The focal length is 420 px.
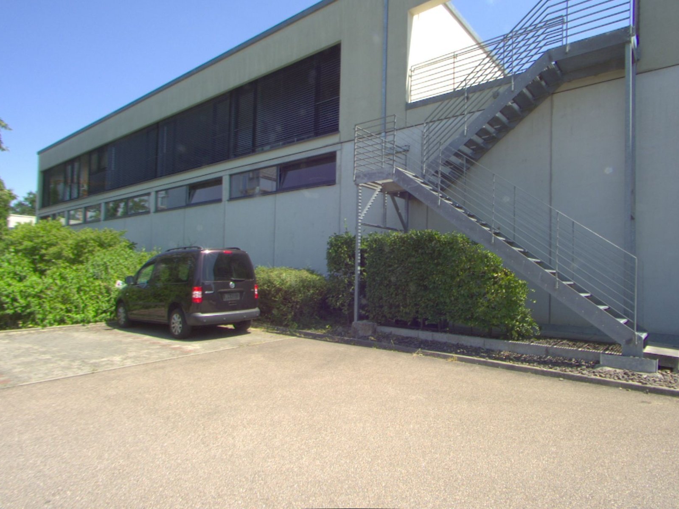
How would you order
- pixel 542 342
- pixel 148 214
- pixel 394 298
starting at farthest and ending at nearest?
pixel 148 214
pixel 394 298
pixel 542 342

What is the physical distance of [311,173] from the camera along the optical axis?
53.3ft

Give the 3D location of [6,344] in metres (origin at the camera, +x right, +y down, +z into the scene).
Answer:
(-6.18, 1.61, 7.88)

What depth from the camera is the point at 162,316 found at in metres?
9.26

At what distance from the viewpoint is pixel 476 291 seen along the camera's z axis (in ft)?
23.4

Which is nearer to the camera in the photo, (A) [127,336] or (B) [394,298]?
(B) [394,298]

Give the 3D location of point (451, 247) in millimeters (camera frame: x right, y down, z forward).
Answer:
(2018, -110, 7420)

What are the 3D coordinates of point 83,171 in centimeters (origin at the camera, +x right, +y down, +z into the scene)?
(-1587, -498, 2645)

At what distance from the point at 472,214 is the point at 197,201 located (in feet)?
54.3

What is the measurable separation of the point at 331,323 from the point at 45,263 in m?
18.0

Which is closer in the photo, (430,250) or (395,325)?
(430,250)

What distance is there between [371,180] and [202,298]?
13.7ft

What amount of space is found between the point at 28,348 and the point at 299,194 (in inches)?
319

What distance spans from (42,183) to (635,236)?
3614 centimetres

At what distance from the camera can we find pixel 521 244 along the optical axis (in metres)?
7.32

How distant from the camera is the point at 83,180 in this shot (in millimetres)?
26457

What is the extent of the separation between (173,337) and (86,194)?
2147 cm

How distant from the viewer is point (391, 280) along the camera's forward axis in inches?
325

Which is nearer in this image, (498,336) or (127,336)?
(498,336)

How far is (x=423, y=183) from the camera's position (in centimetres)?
885

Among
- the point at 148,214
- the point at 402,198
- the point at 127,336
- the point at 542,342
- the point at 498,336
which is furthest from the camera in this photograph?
the point at 148,214

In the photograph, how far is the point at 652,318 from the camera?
7.36 m

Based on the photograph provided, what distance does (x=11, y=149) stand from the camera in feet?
39.5
